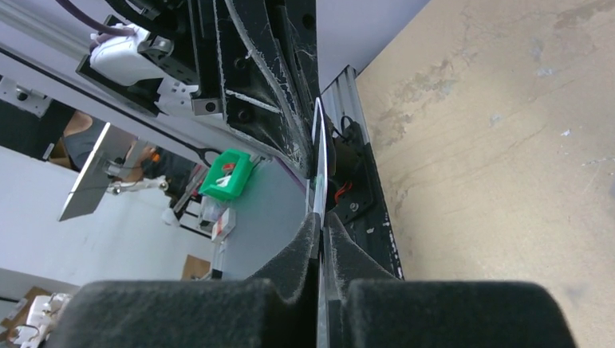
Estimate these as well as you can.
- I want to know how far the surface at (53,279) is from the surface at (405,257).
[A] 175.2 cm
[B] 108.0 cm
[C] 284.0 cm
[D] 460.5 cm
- [C]
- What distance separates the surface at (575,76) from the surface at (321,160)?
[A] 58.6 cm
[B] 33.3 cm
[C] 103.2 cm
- [B]
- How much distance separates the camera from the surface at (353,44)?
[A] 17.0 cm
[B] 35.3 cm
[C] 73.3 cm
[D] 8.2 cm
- [C]
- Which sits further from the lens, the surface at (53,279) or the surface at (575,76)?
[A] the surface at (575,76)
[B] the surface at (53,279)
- [B]
